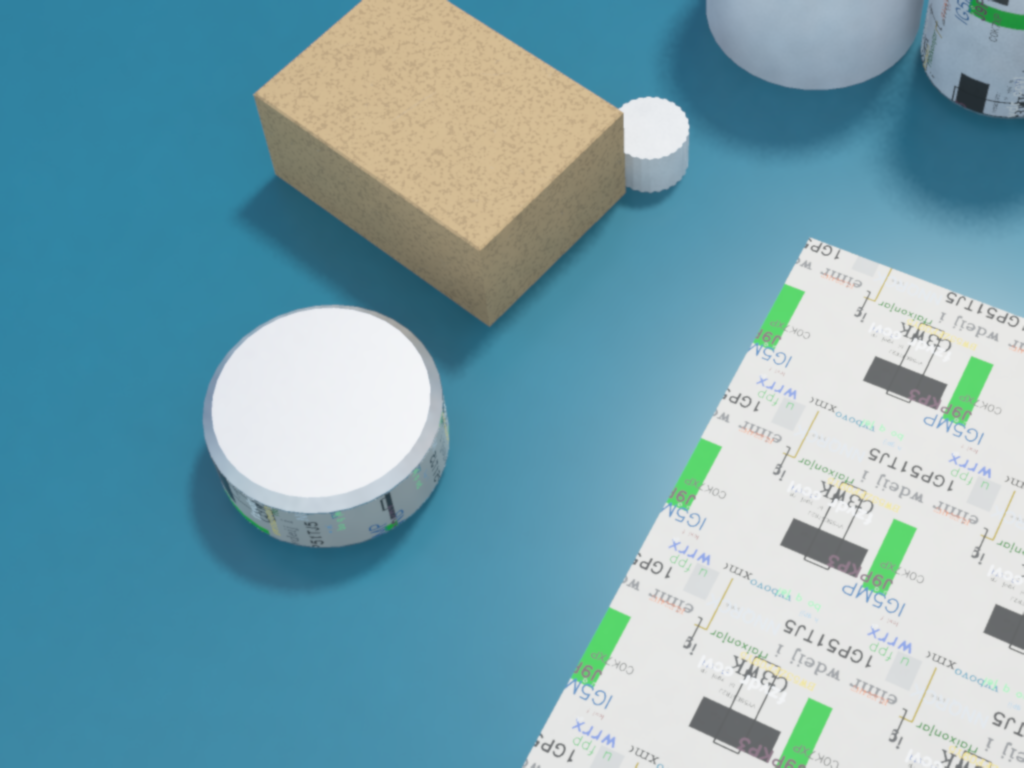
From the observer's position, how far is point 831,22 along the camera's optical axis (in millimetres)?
739

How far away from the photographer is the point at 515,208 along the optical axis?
2.260ft

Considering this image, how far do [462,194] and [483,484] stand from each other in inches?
4.14

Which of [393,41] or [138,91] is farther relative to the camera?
[138,91]

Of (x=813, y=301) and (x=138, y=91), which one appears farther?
(x=138, y=91)

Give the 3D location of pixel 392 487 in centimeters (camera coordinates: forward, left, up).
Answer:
(65.6, 4.1, -3.5)

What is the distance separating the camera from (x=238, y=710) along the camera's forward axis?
650 millimetres

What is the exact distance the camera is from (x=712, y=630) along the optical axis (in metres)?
0.654

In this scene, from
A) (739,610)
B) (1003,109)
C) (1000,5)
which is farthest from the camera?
(1003,109)

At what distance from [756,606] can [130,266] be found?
0.279 m

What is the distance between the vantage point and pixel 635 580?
666 millimetres

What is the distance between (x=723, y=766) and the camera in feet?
2.065

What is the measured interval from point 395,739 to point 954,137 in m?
0.325

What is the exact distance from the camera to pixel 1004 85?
738mm

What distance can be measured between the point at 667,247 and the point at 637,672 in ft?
0.577

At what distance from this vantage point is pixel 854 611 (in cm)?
65.5

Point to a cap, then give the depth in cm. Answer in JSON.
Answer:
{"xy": [654, 144], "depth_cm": 73.7}

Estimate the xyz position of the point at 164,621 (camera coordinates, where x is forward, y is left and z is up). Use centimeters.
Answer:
(66.9, 12.2, -8.3)
